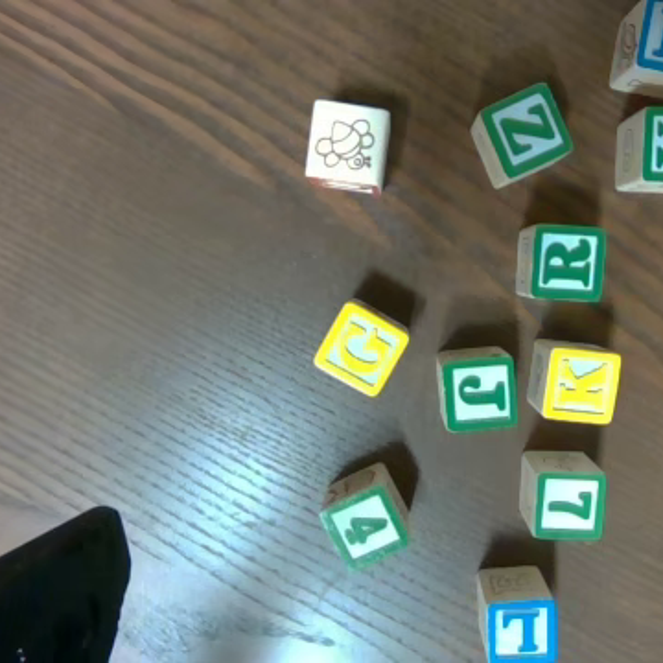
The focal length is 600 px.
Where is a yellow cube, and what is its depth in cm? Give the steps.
Position in the image: (363, 343)
Edges: (343, 382), (381, 315)
Span in pixels = √((381 - 343)² + (382 - 315)²) = 77 px
Physical span ≈ 3.2 cm
Depth = focal length · physical span / span in pixels = 600 · 3.2 / 77 = 24.9 cm
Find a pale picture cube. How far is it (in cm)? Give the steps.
Position in the image: (352, 127)
Edges: (342, 188), (353, 106)
Span in pixels = √((353 - 342)² + (188 - 106)²) = 83 px
Physical span ≈ 3.2 cm
Depth = focal length · physical span / span in pixels = 600 · 3.2 / 83 = 23.1 cm
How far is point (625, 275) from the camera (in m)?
0.275
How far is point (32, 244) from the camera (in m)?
0.266
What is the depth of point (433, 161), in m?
0.268
